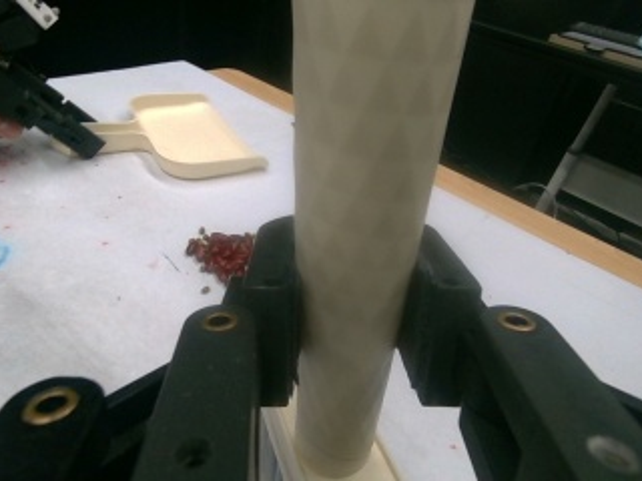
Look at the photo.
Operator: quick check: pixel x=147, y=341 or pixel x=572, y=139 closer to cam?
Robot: pixel x=147, y=341
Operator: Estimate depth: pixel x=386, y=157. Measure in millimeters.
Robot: 65 mm
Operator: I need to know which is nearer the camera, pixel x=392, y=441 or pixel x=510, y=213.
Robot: pixel x=392, y=441
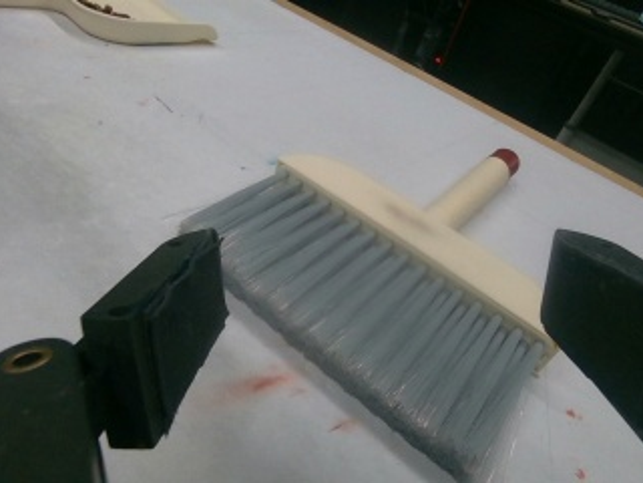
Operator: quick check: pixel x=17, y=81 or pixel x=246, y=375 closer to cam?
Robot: pixel x=246, y=375
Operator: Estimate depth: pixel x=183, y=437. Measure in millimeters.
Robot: 137 mm
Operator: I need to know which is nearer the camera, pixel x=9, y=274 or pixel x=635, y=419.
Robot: pixel x=635, y=419
